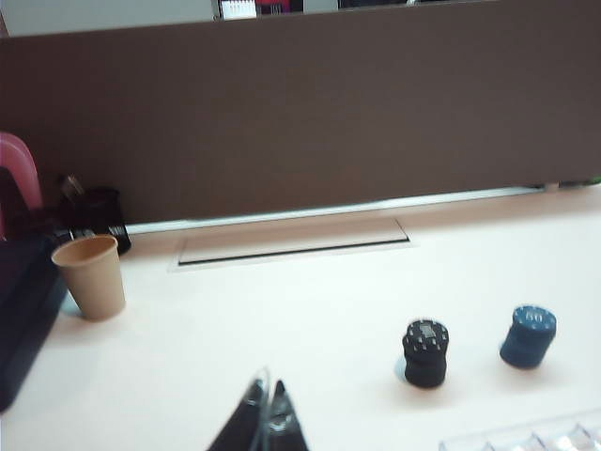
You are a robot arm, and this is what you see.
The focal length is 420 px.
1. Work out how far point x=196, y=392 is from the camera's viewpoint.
0.434m.
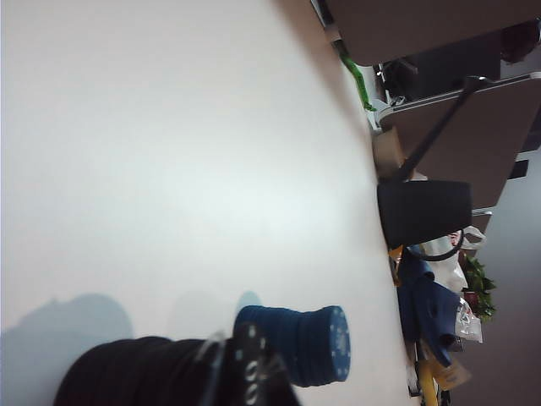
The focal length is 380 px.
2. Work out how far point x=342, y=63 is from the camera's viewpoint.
0.675m.
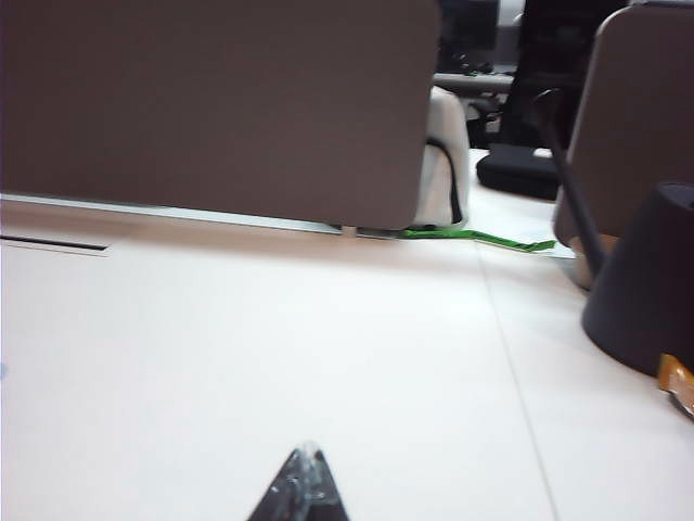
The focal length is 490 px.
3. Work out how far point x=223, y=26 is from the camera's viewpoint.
0.650m.
